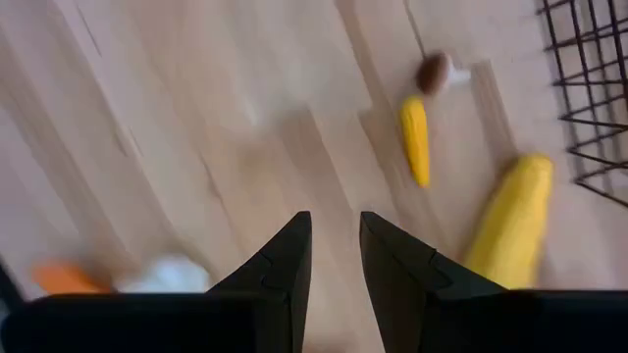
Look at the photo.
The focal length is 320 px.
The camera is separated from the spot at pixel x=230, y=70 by 227 millimeters.
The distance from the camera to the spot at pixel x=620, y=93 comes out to 227 millimeters.
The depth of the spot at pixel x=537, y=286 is 257 millimeters.
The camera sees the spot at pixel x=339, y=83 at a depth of 228 millimeters.
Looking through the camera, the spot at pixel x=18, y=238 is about 251 millimeters away.
